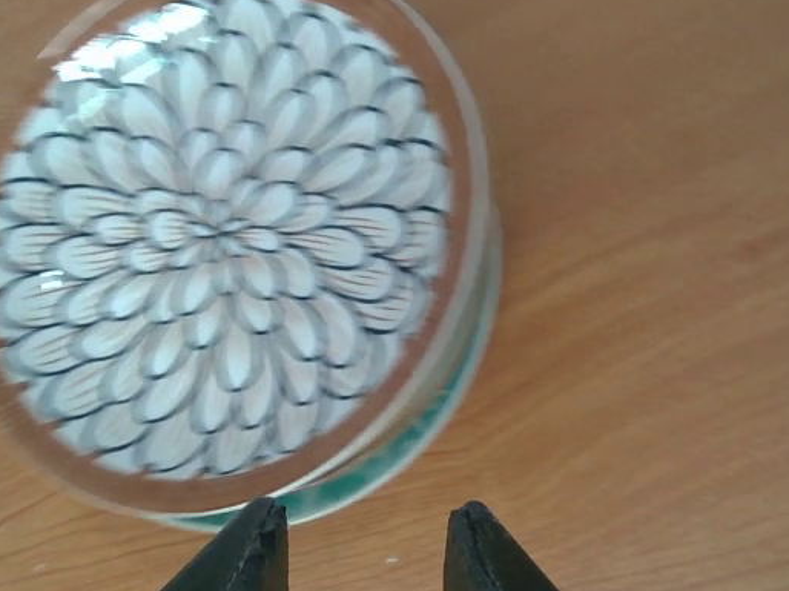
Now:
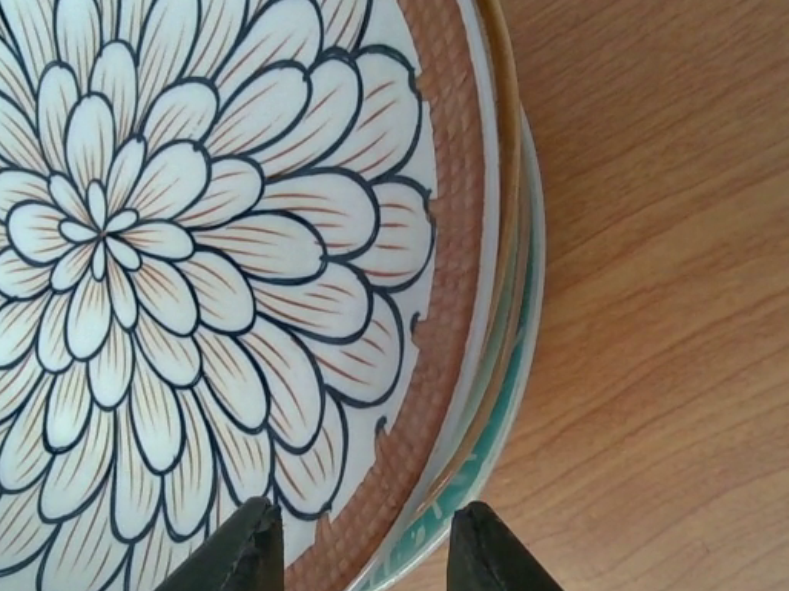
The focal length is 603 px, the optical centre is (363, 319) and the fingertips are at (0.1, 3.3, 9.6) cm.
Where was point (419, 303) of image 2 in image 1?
[438, 270]
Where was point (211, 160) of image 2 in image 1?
[299, 194]
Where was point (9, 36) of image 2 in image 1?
[176, 109]
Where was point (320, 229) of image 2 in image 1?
[367, 238]
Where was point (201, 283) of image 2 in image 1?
[284, 266]
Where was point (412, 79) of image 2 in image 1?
[448, 156]
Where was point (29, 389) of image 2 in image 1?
[139, 334]
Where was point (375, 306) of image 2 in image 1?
[402, 278]
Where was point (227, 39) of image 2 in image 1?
[320, 127]
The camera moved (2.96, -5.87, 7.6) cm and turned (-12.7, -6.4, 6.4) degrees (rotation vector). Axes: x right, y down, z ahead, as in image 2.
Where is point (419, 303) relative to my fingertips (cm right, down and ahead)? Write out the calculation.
Match in image 1: (438, 270)
Lens distortion: small
With the camera's turn undone = (438, 270) rotated by (12.7, 6.4, -6.4) degrees = (499, 116)
Disparity in y = 116 - 303 = -187 px
Pixels from centre = 116 - 319 = -203 px
Depth = (focal length × move down - pixels from centre × move ahead) / disparity = (603 × (-5.87) - (-203) × 7.6) / (-187) = (-3539.61 - (-1542.8)) / (-187) = -1996.81 / (-187) = 10.7 cm
Right of the camera = (x - centre x) × depth / focal length = (419 - 363) × 10.7 / 603 = 1.0 cm
Down from the camera = (y - centre y) × depth / focal length = (303 - 319) × 10.7 / 603 = -0.3 cm
Offset = (right, down, depth) - fingertips = (1.0, -0.3, 10.7) - (0.1, 3.3, 9.6) = (0.9, -3.6, 1.1) cm
Would closing now pinch that exact spot? no
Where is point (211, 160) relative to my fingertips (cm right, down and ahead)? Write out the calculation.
Match in image 1: (299, 194)
Lens distortion: small
With the camera's turn undone = (299, 194) rotated by (12.7, 6.4, -6.4) degrees = (342, 52)
Disparity in x = 342 - 211 = 131 px
Pixels from centre = 342 - 363 = -21 px
Depth = (focal length × move right - pixels from centre × move ahead) / disparity = (603 × 2.96 - (-21) × 7.6) / 131 = (1784.88 - (-159.6)) / 131 = 1944.48 / 131 = 14.8 cm
Right of the camera = (x - centre x) × depth / focal length = (211 - 363) × 14.8 / 603 = -3.7 cm
Down from the camera = (y - centre y) × depth / focal length = (160 - 319) × 14.8 / 603 = -3.9 cm
Offset = (right, down, depth) - fingertips = (-3.7, -3.9, 14.8) - (0.1, 3.3, 9.6) = (-3.8, -7.2, 5.2) cm
Would closing now pinch that exact spot? no
